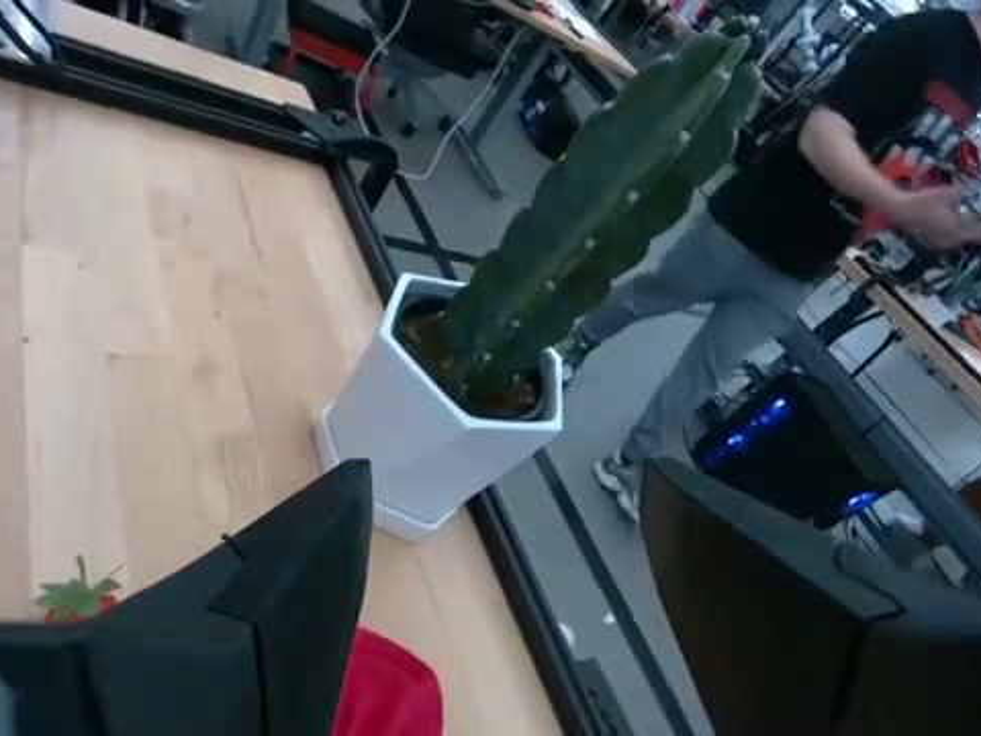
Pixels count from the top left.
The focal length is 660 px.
1. Do you agree or disagree: the gripper isn't to the left of the cactus at (652, 144) in the wrist camera image.
(A) agree (B) disagree
B
2. If the photo were rotated a quarter turn clockwise, would the cactus at (652, 144) end up nearer the top or bottom?
(A) top (B) bottom
B
